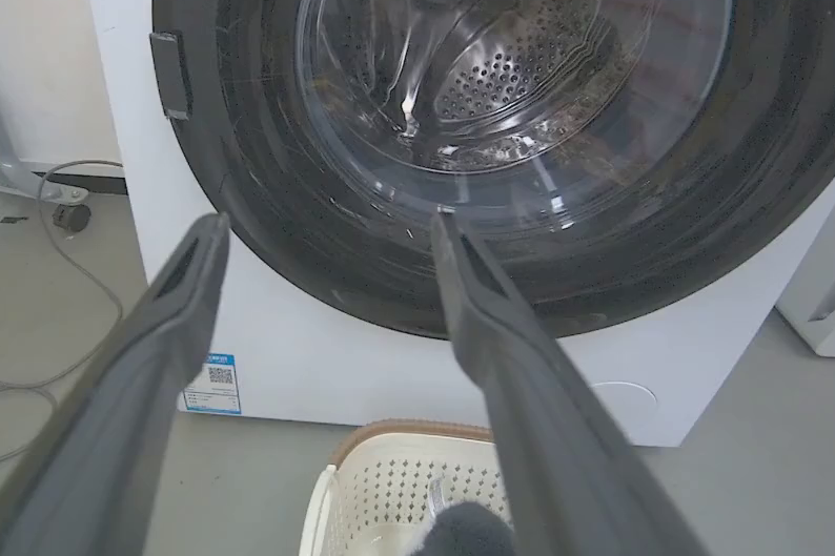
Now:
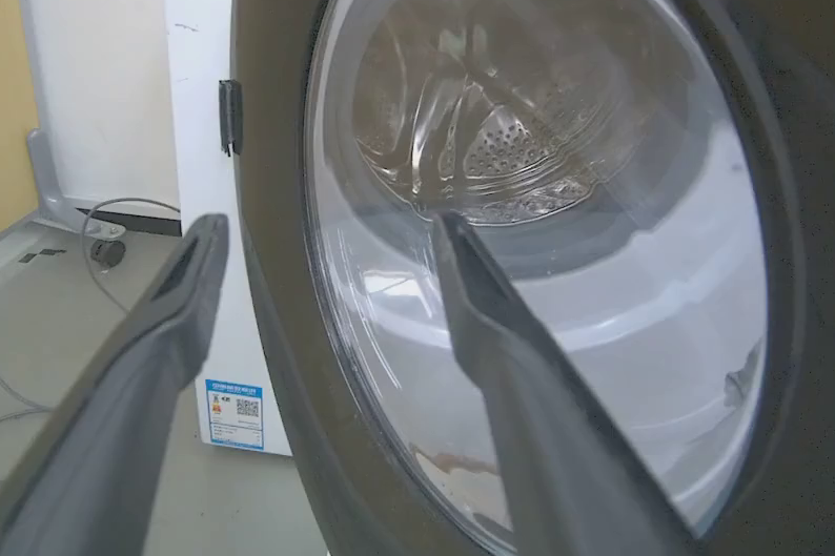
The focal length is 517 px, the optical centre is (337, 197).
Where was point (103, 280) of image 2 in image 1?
[67, 247]
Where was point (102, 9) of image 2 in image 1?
out of view
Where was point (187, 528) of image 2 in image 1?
[167, 499]
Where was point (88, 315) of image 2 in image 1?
[54, 285]
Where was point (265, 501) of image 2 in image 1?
[246, 467]
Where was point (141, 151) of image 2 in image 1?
[96, 109]
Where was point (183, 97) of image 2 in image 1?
[112, 49]
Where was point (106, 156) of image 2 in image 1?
[60, 115]
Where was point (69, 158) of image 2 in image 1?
[21, 120]
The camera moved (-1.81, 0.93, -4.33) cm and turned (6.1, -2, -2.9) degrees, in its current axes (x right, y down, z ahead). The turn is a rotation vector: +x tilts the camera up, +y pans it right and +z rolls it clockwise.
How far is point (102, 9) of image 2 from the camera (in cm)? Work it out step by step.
Match in image 1: out of view, so can't triangulate
Estimated depth ≈ 96.5 cm
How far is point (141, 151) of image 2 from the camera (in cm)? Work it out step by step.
Match in image 1: (96, 109)
Lens distortion: small
Corrected for the turn = (96, 109) rotated by (-6.1, 2, 2.9) degrees = (124, 154)
Disparity in x = 124 - 141 = -17 px
Pixels from centre = 124 - 337 = -213 px
Depth = (focal length × move right - pixels from centre × move ahead) / disparity = (517 × (-1.81) - (-213) × (-4.33)) / (-17) = (-935.77 - 922.29) / (-17) = -1858.06 / (-17) = 109.3 cm
